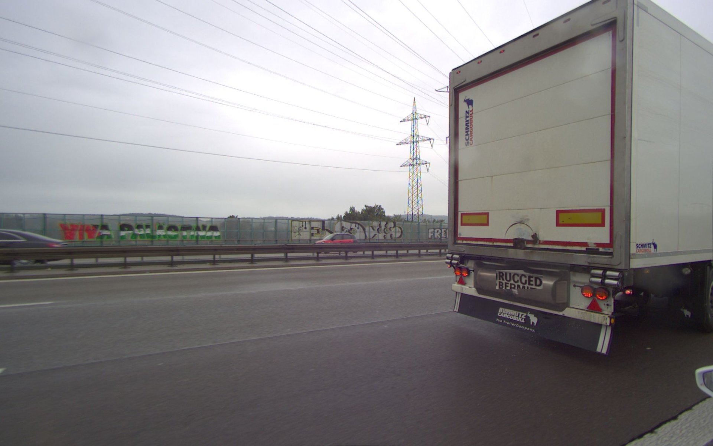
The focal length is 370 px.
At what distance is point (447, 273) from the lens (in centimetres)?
426

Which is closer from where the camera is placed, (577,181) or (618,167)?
(577,181)

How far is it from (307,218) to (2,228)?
2225cm

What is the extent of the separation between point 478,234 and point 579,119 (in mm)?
1390

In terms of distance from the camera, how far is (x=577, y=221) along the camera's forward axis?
3481 mm

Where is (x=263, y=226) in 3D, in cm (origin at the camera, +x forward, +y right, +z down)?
(3391, -887, 10)

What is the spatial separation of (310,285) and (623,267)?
5.89 meters

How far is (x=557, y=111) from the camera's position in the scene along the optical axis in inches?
129

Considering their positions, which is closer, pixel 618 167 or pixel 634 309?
pixel 618 167

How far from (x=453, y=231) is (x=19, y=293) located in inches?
319

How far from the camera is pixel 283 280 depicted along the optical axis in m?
8.90

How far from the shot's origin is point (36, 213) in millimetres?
25844

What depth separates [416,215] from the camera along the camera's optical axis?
4810mm

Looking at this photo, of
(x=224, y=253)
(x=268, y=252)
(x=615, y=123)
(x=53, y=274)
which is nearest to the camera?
(x=615, y=123)

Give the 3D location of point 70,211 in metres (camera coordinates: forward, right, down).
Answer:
(26.77, -21.13, -1.00)

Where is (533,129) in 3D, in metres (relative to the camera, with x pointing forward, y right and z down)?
(3.43, 1.63, -0.86)

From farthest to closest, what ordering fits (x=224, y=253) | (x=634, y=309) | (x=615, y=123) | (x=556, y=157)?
(x=224, y=253) → (x=634, y=309) → (x=615, y=123) → (x=556, y=157)

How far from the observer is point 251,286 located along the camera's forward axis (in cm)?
799

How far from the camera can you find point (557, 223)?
3367mm

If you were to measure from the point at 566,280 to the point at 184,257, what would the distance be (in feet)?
41.3

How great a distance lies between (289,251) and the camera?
15.3m

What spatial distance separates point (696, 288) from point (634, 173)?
210 cm

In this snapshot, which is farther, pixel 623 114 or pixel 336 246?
pixel 336 246
